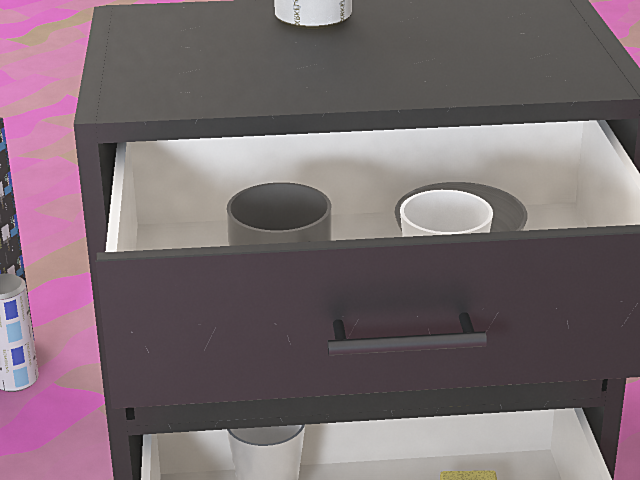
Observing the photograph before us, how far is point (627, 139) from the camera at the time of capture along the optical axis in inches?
45.48

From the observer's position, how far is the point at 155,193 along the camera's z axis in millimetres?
1223

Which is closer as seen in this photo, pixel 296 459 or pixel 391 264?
pixel 391 264

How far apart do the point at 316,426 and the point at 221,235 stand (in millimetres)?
267

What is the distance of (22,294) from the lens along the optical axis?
1.502 metres

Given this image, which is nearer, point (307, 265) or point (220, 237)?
point (307, 265)

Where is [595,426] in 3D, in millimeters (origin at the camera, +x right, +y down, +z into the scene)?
(270, 183, 1307)

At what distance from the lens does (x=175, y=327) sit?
965 millimetres

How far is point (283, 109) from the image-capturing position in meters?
1.101

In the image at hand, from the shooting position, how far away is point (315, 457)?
1.398 m

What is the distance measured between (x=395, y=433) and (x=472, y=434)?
3.22 inches

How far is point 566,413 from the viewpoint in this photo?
1.342 metres

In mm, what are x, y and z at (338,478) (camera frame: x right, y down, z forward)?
(19, 247, 1382)

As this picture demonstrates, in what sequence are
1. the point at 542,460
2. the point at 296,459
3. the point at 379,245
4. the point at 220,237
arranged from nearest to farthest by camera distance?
the point at 379,245 → the point at 220,237 → the point at 296,459 → the point at 542,460

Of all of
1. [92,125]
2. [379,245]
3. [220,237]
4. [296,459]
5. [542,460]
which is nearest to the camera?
[379,245]

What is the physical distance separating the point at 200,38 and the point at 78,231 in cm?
70.2

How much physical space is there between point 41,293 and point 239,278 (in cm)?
84.9

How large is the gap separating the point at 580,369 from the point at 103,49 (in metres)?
0.522

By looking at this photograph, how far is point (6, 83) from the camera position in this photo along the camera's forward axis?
234.2cm

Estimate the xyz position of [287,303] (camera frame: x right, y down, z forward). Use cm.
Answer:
(-2.3, 4.6, 96.3)

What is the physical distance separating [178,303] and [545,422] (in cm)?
57.8

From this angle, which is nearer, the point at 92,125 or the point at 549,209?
the point at 92,125

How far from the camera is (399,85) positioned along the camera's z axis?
44.95 inches
